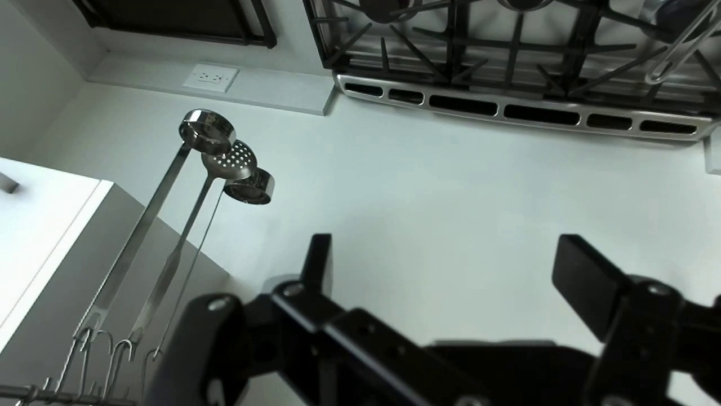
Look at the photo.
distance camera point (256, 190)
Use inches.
24.9

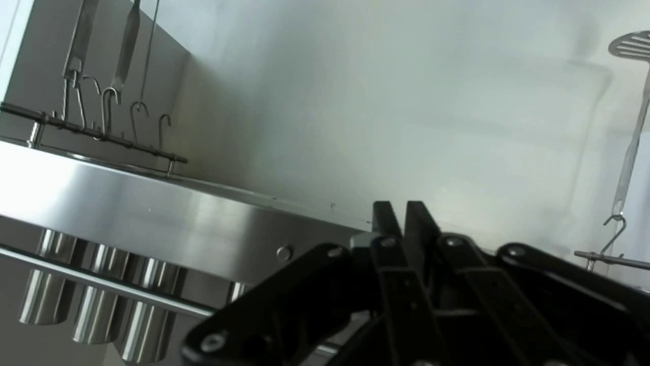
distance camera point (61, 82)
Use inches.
20.0

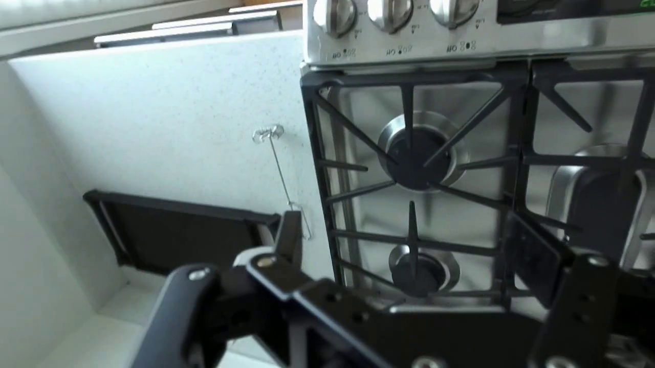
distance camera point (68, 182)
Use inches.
33.5

